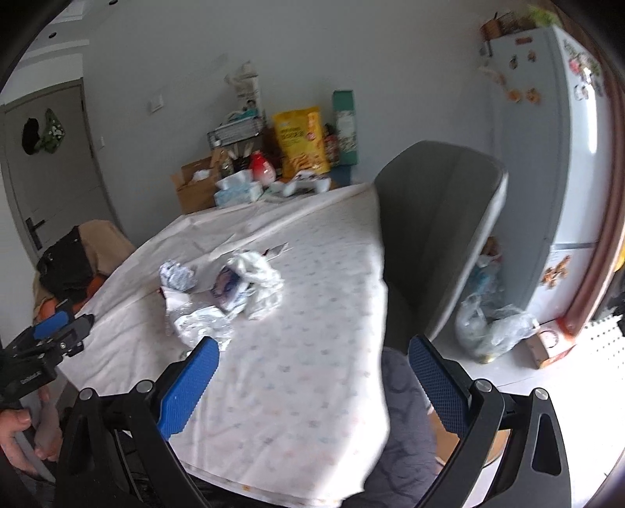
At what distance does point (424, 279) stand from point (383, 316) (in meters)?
0.33

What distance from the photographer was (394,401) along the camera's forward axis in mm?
244

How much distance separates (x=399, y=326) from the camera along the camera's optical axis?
0.60 meters

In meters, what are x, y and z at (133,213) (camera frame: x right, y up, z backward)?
(-1.384, 0.418, -1.438)

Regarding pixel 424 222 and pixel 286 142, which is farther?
pixel 286 142

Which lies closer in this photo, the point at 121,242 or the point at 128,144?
the point at 121,242

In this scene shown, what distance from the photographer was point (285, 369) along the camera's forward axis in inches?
9.98

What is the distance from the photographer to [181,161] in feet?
3.82

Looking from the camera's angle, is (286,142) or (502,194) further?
(286,142)

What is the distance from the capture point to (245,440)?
18.5 centimetres

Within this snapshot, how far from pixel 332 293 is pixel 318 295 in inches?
0.81

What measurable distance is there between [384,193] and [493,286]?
29.38 inches

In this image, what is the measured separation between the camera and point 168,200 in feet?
4.35

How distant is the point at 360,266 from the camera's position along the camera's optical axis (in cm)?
38.7

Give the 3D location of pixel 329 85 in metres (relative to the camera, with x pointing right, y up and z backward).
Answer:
(0.079, 0.832, -0.860)

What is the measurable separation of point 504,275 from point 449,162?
0.78 m

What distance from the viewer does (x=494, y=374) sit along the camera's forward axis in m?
0.78
